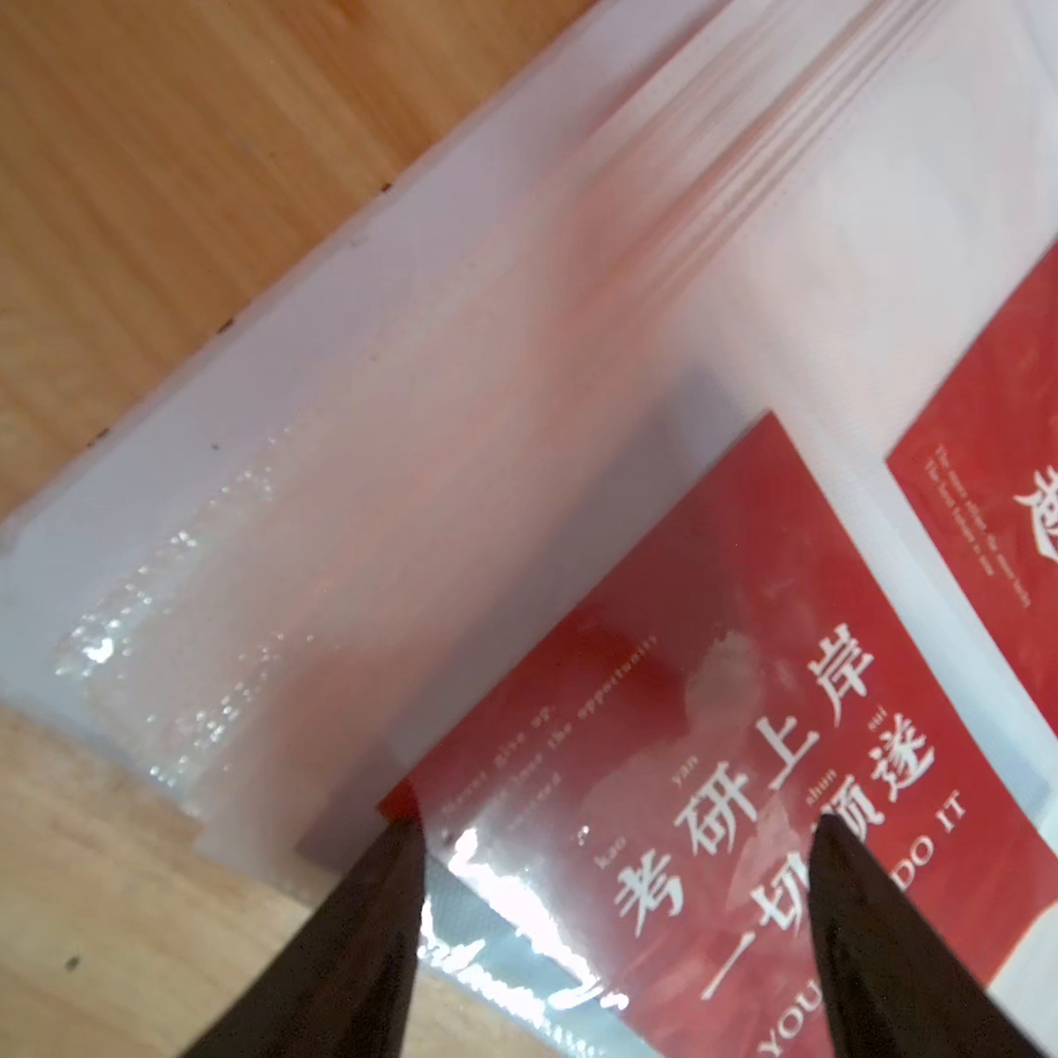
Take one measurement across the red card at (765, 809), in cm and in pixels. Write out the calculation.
Real span: about 9.5 cm
Edges: (592, 983), (919, 655)
Span in the image = sqrt((919 - 592)^2 + (983 - 655)^2) = 463 px
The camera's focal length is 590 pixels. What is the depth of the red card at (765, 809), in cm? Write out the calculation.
Depth = focal length * real span / span in the image = 590 * 9.5 / 463 = 12.1 cm
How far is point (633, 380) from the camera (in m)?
0.118
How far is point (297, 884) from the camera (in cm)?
10.7
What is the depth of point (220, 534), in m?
0.097
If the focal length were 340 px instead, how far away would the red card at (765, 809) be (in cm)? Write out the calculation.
Depth = focal length * real span / span in the image = 340 * 9.5 / 463 = 7.0 cm
